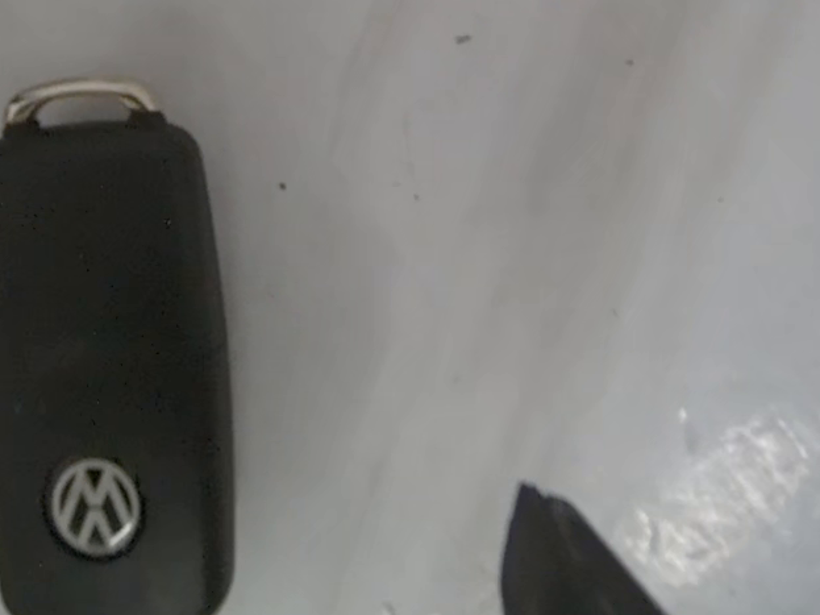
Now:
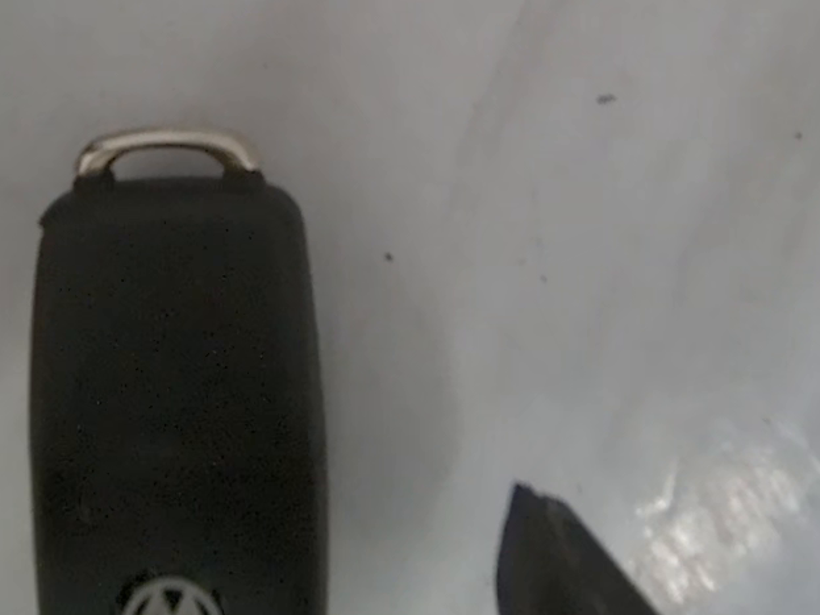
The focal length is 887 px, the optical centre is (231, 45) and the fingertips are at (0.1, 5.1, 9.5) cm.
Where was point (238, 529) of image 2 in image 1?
[147, 411]
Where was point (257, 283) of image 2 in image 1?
[159, 209]
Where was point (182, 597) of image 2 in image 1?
[102, 474]
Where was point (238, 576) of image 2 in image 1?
[149, 451]
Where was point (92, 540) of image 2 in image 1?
[24, 429]
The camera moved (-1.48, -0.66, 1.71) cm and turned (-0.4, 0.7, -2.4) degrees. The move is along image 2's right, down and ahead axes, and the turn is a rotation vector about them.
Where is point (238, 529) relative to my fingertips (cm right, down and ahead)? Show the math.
In image 1: (147, 411)
Lens distortion: small
Without the rotation = (147, 411) rotated by (0.4, -0.7, 2.4) degrees = (121, 400)
Disparity in y = 400 − 529 = -129 px
Pixels from centre = 400 − 45 = 355 px
Depth = (focal length × move down − pixels from centre × move ahead) ÷ disparity = (887 × (-0.66) − 355 × 1.71) ÷ (-129) = (-585.42 − 607.05) ÷ (-129) = -1192.47 ÷ (-129) = 9.2 cm
Right of the camera ≈ 0.1 cm
Down from the camera ≈ 4.7 cm
Offset = (right, down, depth) − fingertips = (0.1, 4.7, 9.2) − (0.1, 5.1, 9.5) = (0.0, -0.4, -0.3) cm
Would the fingertips close on that exact spot? yes
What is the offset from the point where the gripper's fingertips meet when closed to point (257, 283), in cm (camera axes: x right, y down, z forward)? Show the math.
In image 1: (159, 209)
Lens distortion: small
Without the rotation = (159, 209) rotated by (0.4, -0.7, 2.4) degrees = (142, 199)
Disparity in x = 142 − 257 = -115 px
Pixels from centre = 142 − 231 = -89 px
Depth = (focal length × move right − pixels from centre × move ahead) ÷ disparity = (887 × (-1.48) − (-89) × 1.71) ÷ (-115) = (-1312.76 − (-152.19)) ÷ (-115) = -1160.57 ÷ (-115) = 10.1 cm
Right of the camera ≈ 0.3 cm
Down from the camera ≈ 2.5 cm
Offset = (right, down, depth) − fingertips = (0.3, 2.5, 10.1) − (0.1, 5.1, 9.5) = (0.2, -2.6, 0.6) cm
Would the fingertips close on that exact spot? no
